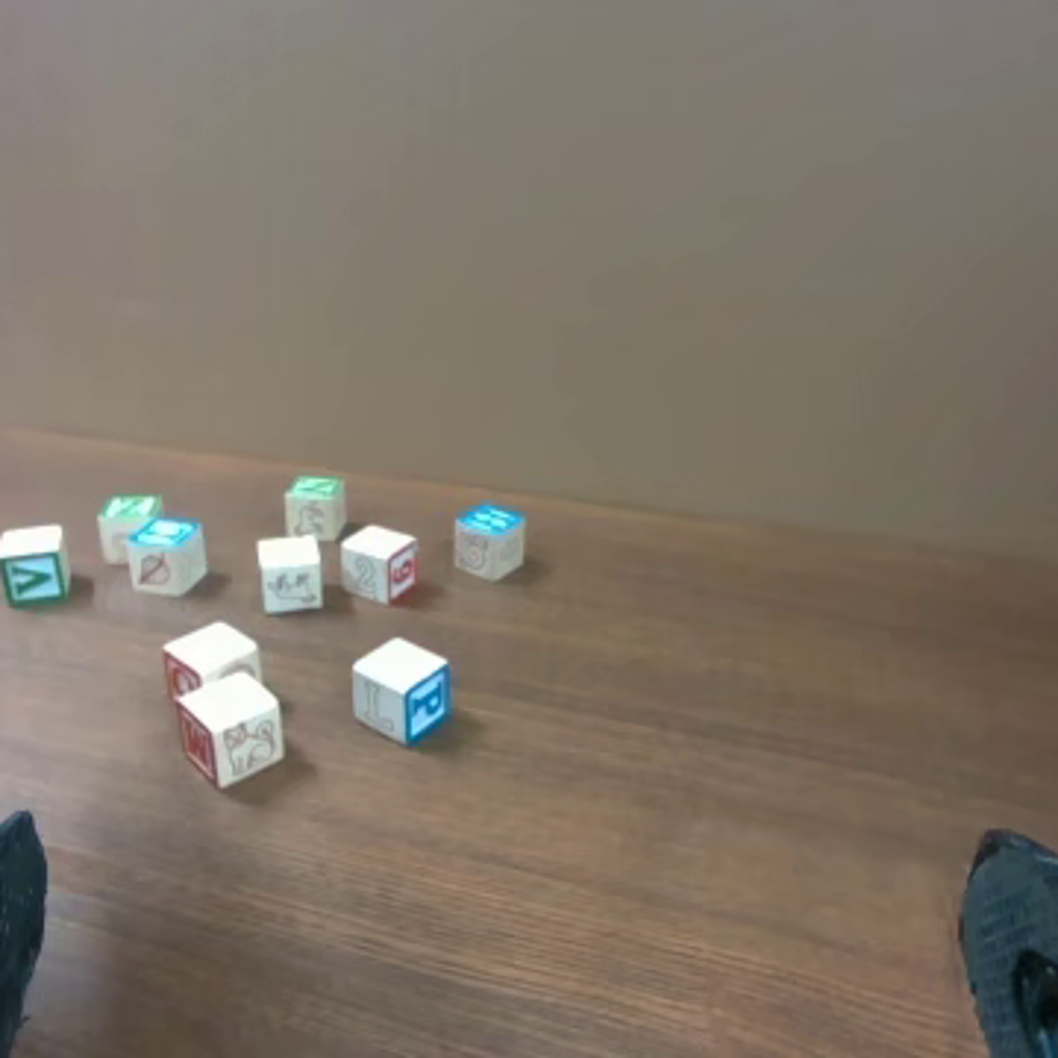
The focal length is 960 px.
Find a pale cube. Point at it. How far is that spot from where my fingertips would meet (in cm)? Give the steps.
Where the fingertips would meet: pixel (503, 876), depth ≈ 9.5 cm
Pale cube: pixel (230, 709), depth ≈ 37.7 cm
Ahead = object depth - fingertip depth = 37.7 - 9.5 = 28.2 cm
Right of the fingertips ≈ -10.9 cm
Down from the fingertips ≈ 3.8 cm
Straight-line distance = √(ahead² + right² + down²) = √(28.2² + (-10.9)² + 3.8²) = 30.5 cm
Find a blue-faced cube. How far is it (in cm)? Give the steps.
Location: (401, 674)
Edges: (353, 666), (448, 714)
Size in pixels = √((448 - 353)² + (714 - 666)²) = 106 px
True size ≈ 4.6 cm
Depth = focal length × true size / size in pixels = 960 × 4.6 / 106 = 41.7 cm
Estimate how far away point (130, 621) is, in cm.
48.9
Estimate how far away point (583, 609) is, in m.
0.517
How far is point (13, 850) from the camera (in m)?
0.089
